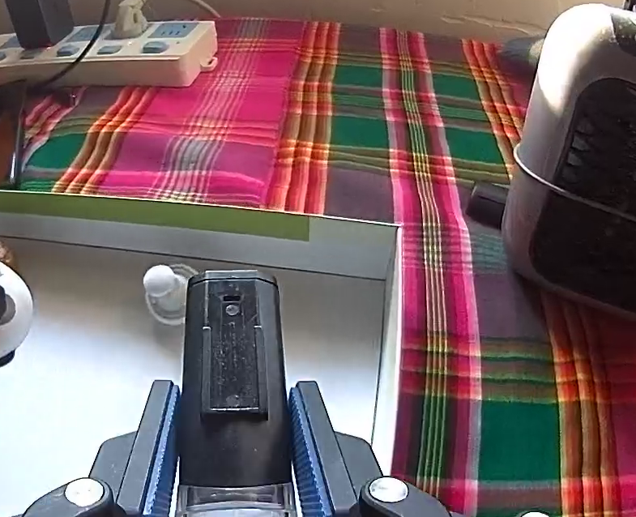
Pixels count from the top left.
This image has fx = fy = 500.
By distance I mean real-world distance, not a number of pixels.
### Pixel (68, 55) is how far from pixel (362, 166)? A rough figure will do. Don't use digits.
Twenty-six centimetres.

### What's the straight distance from pixel (264, 252) over to pixel (237, 49)? A rough figure will do. Don't use digits.
Twenty-five centimetres.

### How far off is pixel (588, 165) from pixel (327, 393)? A rough figure will do. Don't use digits.
Thirteen centimetres.

### Is pixel (237, 49) more in the foreground than pixel (421, 19)? Write 1 for yes and 0 for no.
1

